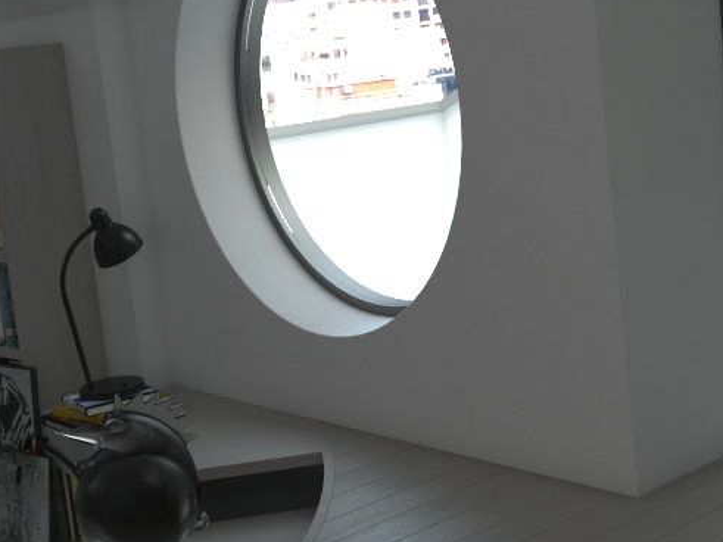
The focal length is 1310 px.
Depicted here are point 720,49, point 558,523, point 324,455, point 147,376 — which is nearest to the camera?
point 558,523

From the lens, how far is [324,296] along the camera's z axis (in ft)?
15.2

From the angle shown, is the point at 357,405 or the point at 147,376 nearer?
the point at 357,405

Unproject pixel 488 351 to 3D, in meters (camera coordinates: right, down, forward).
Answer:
(0.36, 0.23, 3.70)

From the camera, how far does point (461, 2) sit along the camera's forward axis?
3.51 meters

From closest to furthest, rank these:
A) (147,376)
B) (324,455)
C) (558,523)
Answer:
(558,523), (324,455), (147,376)

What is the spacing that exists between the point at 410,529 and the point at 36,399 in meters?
2.10

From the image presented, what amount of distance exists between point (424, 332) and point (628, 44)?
1.10 metres

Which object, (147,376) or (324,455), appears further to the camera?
(147,376)

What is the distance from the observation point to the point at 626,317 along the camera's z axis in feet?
10.9

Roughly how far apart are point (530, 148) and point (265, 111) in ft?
95.5

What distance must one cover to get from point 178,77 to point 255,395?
3.86 ft

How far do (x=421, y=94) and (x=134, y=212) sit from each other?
28.1 meters

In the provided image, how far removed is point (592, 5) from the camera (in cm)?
317

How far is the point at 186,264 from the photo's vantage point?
4870 millimetres

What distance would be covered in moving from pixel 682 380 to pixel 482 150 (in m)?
0.82

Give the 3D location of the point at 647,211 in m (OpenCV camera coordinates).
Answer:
(0.73, -0.15, 3.35)

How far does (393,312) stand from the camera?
14.5 feet

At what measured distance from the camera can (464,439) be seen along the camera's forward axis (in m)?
3.86

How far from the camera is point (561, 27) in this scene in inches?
128

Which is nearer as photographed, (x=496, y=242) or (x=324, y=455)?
(x=496, y=242)

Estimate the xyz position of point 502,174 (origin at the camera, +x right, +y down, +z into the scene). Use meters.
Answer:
(0.38, -0.26, 3.52)

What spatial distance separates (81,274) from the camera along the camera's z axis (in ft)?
16.8
